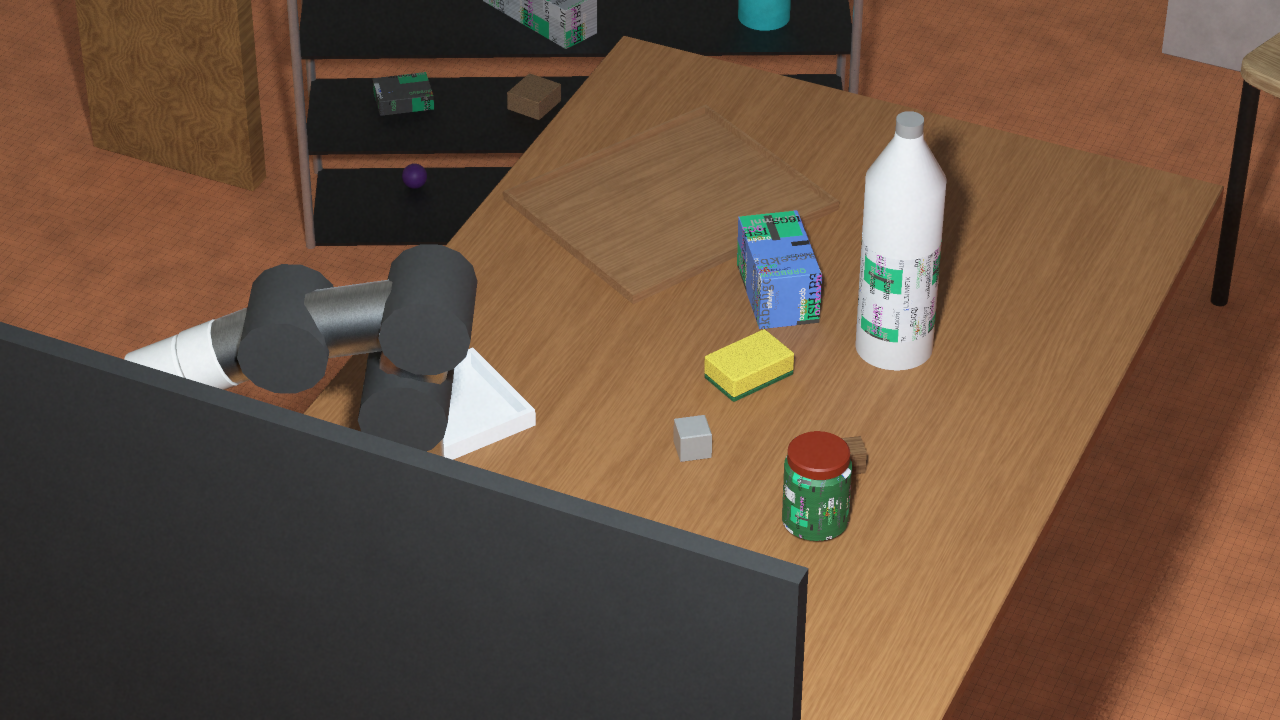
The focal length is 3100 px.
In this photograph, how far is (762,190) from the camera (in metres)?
3.756

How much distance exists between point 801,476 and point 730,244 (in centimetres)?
52.5

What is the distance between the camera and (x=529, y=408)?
133.89 inches

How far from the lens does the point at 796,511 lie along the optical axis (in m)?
3.242

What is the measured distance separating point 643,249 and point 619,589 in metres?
1.230

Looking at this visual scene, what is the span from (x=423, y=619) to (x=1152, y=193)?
58.07 inches

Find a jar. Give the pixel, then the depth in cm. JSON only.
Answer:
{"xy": [817, 486], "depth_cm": 321.0}

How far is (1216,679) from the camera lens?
4373mm

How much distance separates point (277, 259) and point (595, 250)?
157.5cm

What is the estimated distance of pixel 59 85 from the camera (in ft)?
18.167

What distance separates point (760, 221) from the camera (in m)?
3.590

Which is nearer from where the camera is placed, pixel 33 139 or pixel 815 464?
pixel 815 464

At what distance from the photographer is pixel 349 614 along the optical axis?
2.632 m

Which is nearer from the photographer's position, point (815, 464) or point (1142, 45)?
point (815, 464)

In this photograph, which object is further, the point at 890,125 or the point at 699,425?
the point at 890,125

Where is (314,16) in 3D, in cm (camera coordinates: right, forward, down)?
(-52.7, 502.1, -55.6)

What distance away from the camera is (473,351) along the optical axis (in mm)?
3479

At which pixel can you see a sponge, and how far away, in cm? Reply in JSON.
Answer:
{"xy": [749, 365], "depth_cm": 344.5}

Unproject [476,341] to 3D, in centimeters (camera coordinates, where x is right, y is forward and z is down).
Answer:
(-18.6, 352.8, -2.1)
